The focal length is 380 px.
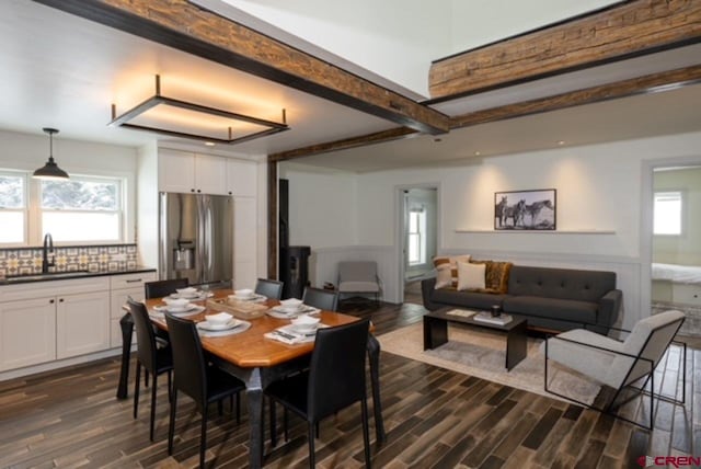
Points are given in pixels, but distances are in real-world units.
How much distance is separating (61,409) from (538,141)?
18.2 feet

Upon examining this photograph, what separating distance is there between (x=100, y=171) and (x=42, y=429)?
2945 millimetres

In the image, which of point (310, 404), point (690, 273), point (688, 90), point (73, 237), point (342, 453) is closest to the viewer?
point (310, 404)

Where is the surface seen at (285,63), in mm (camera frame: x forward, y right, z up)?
(2188, -372, 979)

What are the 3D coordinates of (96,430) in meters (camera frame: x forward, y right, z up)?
(2.69, -1.78, -1.37)

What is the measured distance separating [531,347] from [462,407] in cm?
182

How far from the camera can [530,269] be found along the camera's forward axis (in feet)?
17.4

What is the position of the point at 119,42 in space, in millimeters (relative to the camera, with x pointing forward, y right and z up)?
(2035, -1226, 1022)

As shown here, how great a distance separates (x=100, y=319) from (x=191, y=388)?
250 cm

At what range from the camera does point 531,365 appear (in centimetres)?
387

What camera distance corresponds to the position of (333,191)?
7.39 m

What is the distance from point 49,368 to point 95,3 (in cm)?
379

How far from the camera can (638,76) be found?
261 centimetres

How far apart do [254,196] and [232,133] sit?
139cm

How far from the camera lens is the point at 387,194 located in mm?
7262

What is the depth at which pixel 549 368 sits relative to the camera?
3775 millimetres

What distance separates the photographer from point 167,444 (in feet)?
8.25

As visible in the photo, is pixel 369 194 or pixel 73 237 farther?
pixel 369 194

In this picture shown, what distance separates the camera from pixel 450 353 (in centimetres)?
424

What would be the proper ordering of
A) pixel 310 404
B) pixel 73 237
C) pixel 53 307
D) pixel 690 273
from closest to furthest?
pixel 310 404 → pixel 53 307 → pixel 73 237 → pixel 690 273

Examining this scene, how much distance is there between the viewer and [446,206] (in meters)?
6.45

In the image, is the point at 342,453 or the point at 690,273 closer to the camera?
the point at 342,453

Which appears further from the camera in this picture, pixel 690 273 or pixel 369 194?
pixel 369 194
